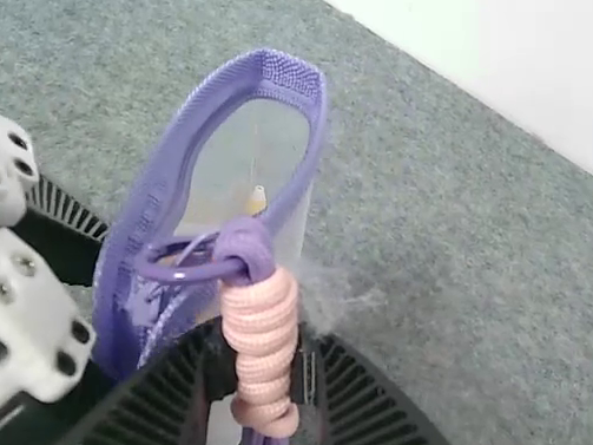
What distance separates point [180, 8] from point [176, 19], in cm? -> 1.5
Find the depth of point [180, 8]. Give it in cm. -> 49.3
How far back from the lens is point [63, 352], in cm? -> 10.6
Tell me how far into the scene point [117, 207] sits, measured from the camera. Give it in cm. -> 37.6
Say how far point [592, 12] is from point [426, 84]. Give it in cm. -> 14.6
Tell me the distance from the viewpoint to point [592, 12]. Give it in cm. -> 41.5
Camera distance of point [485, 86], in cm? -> 50.9
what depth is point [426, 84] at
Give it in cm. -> 51.1
